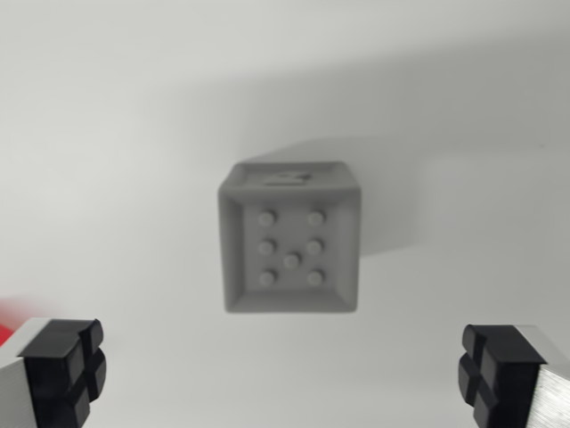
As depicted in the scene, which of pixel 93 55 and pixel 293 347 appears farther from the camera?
pixel 293 347

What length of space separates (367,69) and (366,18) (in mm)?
21

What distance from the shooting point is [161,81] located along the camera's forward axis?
21.1 cm

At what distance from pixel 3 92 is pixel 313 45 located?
147 millimetres

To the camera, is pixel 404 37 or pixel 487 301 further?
pixel 487 301

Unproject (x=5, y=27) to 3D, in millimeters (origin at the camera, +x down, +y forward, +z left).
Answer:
(-85, 205, 129)

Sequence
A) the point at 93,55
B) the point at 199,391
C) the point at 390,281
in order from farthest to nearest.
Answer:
the point at 199,391 → the point at 390,281 → the point at 93,55

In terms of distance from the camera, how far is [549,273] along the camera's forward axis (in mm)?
237

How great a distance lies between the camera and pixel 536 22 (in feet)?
0.663

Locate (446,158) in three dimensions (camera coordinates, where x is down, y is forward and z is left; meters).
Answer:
(-0.028, 0.220, -0.075)

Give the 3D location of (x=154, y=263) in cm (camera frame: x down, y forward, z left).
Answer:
(2.5, 23.8, 7.2)

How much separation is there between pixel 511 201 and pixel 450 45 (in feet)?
0.268

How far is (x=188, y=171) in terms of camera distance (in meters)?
0.223

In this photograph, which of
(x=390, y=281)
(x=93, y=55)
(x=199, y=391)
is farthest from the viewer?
(x=199, y=391)

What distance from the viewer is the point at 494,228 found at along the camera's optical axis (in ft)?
0.755

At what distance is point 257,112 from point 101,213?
9.5cm

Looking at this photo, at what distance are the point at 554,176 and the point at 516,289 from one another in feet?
0.203

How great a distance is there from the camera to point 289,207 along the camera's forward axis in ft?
0.575

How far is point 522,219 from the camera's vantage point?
22.9cm

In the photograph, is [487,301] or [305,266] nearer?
[305,266]

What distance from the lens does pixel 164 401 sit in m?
0.264

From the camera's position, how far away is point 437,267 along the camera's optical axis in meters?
0.237
